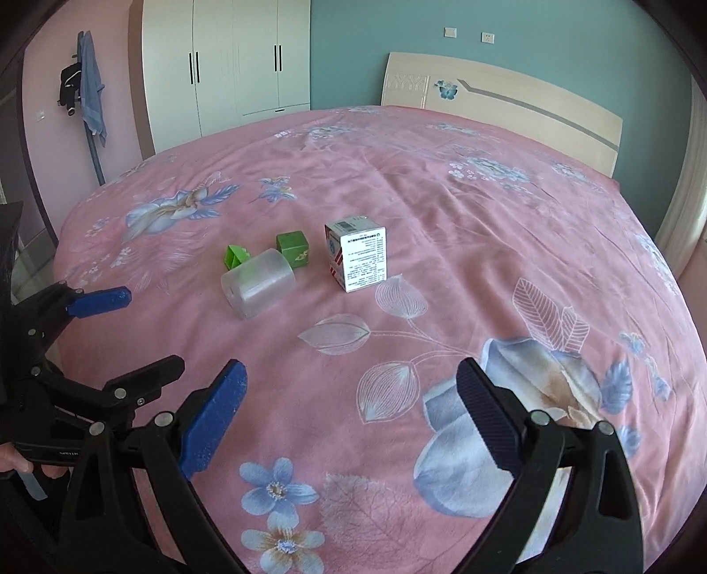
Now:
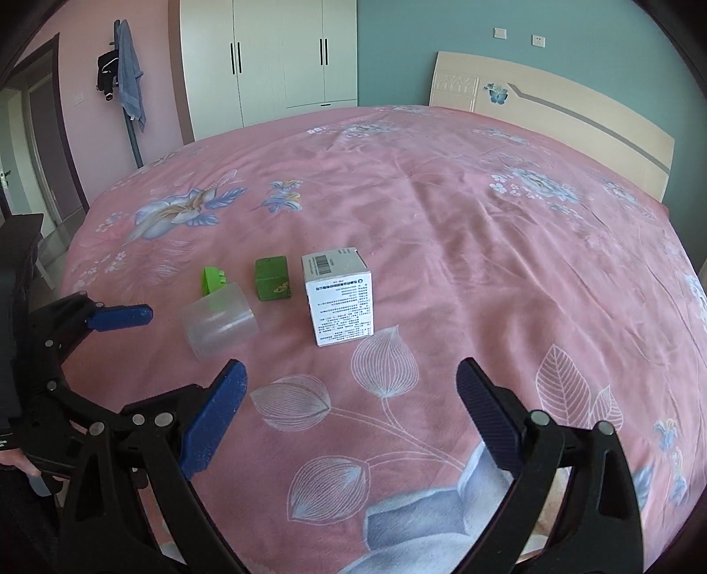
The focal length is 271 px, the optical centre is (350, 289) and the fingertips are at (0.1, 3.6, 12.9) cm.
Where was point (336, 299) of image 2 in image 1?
[361, 249]
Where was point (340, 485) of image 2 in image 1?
[397, 383]
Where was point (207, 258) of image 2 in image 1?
[220, 243]
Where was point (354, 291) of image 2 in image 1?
[374, 242]
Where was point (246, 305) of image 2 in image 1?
[285, 264]
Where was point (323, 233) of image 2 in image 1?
[323, 215]
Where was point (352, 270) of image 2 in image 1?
[370, 227]
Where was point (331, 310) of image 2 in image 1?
[357, 259]
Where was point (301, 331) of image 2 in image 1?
[327, 285]
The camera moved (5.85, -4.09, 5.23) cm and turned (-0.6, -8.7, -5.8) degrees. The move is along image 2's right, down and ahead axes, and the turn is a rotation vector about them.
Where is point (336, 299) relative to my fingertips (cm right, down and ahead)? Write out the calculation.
In image 1: (361, 249)
Lens distortion: small
Corrected for the turn = (361, 249) rotated by (0.6, 8.7, 5.8) degrees = (407, 249)
Parallax in x = 407 − 336 = 71 px
Pixels from centre = 407 − 350 = 57 px
Depth = (focal length × move right − pixels from centre × move ahead) ÷ parallax = (271 × 5.85 − 57 × 5.23) ÷ 71 = (1585.35 − 298.11) ÷ 71 = 1287.24 ÷ 71 = 18.1 cm
Right of the camera = (x − centre x) × depth ÷ focal length = (336 − 350) × 18.1 ÷ 271 = -0.9 cm
Down from the camera = (y − centre y) × depth ÷ focal length = (299 − 289) × 18.1 ÷ 271 = 0.7 cm
From the fingertips = (right, down, depth) − fingertips = (-0.9, 0.7, 18.1) − (0.1, 3.6, 12.9) = (-1.0, -2.9, 5.2) cm
Between the fingers? no
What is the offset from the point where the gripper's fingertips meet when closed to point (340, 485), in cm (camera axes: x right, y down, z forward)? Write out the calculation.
In image 1: (397, 383)
Lens distortion: too large to triangulate
Depth by eye ≈ 12.3 cm
Right of the camera ≈ -0.6 cm
Down from the camera ≈ 11.0 cm
From the fingertips = (right, down, depth) − fingertips = (-0.6, 11.0, 12.3) − (0.1, 3.6, 12.9) = (-0.7, 7.4, -0.6) cm
Between the fingers? no
